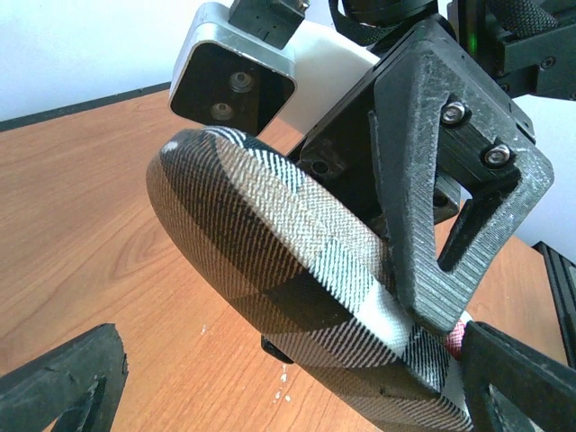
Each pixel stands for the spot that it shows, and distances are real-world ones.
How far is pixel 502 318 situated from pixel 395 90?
51.1 cm

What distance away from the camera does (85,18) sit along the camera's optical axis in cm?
38.6

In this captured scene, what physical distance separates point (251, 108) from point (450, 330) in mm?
103

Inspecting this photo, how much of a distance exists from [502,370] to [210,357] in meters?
0.250

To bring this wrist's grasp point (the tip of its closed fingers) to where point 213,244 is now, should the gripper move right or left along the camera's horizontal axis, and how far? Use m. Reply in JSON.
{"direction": "left", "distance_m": 0.018}

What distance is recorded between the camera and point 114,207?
34.6 centimetres

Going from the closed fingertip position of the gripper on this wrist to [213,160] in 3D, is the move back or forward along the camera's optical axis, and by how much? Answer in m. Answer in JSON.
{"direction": "back", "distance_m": 0.019}

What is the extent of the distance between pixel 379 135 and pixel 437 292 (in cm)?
4.6

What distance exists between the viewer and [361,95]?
12.2 centimetres

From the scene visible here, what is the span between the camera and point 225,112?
0.139 metres

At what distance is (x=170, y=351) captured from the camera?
275 millimetres

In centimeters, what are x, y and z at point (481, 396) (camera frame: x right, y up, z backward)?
(4.7, -4.2, -8.3)

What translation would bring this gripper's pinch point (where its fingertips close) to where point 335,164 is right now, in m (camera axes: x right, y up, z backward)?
(0.019, 0.057, -0.050)

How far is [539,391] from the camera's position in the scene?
0.209ft

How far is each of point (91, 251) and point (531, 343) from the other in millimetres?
557

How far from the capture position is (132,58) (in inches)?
18.98

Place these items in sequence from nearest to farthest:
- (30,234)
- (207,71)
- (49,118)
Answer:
(207,71) < (30,234) < (49,118)

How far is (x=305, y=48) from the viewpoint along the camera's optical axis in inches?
5.36

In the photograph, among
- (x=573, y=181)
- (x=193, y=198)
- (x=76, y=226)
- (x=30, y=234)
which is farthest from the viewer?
(x=573, y=181)

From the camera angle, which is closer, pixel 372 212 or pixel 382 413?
pixel 382 413

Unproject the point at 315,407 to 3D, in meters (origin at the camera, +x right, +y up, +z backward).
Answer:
(0.026, -0.159, -0.293)

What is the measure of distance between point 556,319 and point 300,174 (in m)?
0.655

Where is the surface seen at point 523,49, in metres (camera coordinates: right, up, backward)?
(0.111, 0.077, -0.162)

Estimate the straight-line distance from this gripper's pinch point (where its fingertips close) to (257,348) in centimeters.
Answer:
22.9

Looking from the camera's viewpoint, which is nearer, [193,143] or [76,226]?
[193,143]

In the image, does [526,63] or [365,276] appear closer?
[365,276]

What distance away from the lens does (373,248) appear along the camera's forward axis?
3.35 inches
